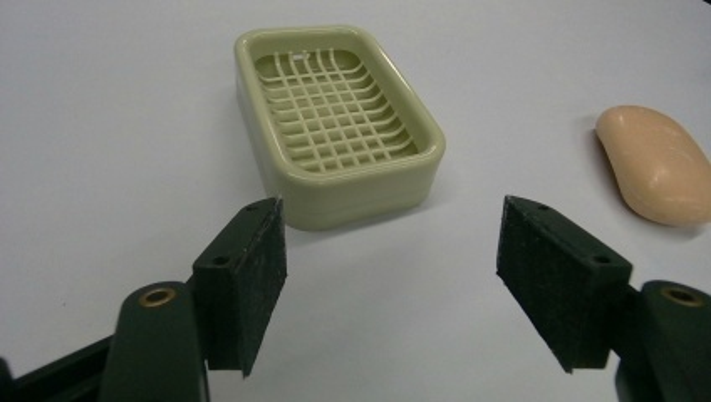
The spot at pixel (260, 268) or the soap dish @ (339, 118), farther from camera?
the soap dish @ (339, 118)
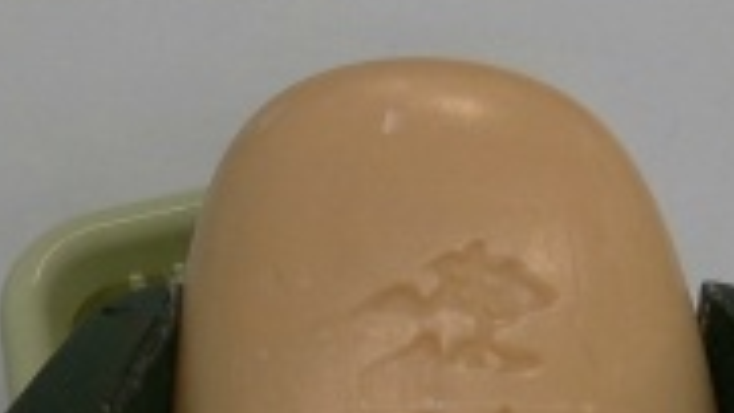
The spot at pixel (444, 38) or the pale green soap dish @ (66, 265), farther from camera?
the spot at pixel (444, 38)
